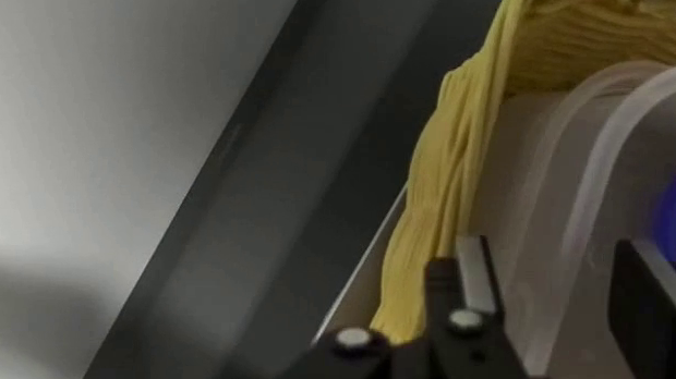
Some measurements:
At what distance from the camera does the spot at pixel x=278, y=350 appear?
A: 256 millimetres
B: 515 millimetres
Answer: A: 256 millimetres
how far away is the spot at pixel x=314, y=176 from the camera in this shot
A: 162 millimetres
B: 1026 millimetres
C: 555 millimetres
D: 300 millimetres
Answer: D: 300 millimetres
What depth would a depth sensor at the camera report for the spot at pixel x=16, y=267?
A: 447 millimetres
B: 627 millimetres
C: 881 millimetres
D: 319 millimetres
Answer: A: 447 millimetres
how far between the spot at pixel x=278, y=350 and the spot at pixel x=119, y=85
A: 242 millimetres
B: 110 millimetres
C: 532 millimetres
Answer: A: 242 millimetres
